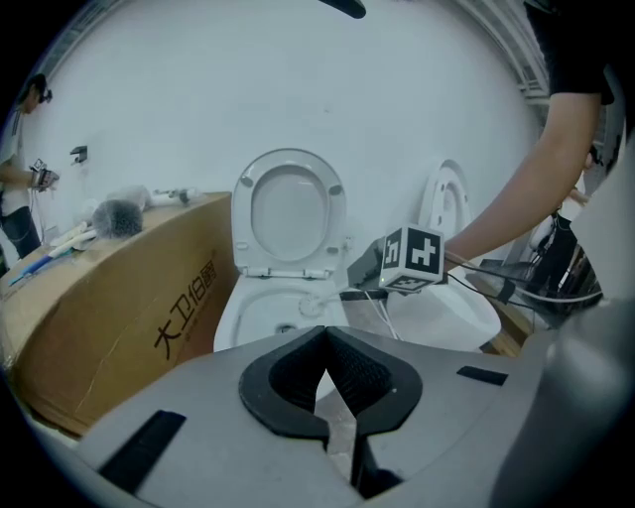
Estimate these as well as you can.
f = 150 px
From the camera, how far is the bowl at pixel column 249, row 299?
About 0.466 m.
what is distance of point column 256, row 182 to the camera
About 0.400 m.
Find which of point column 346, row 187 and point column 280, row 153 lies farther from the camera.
Point column 346, row 187.
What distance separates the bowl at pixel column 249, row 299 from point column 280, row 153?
About 0.474 m.
